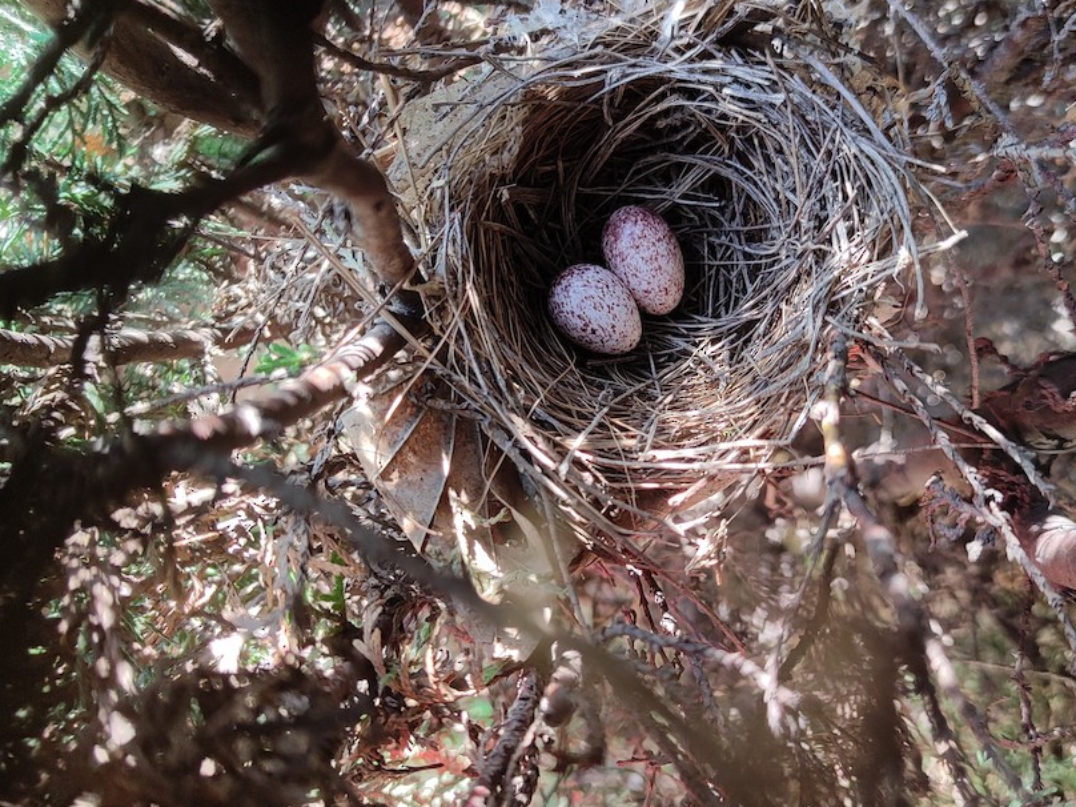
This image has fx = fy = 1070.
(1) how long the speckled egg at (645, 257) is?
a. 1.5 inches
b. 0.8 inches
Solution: b
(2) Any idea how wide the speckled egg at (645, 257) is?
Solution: 0.5 inches.
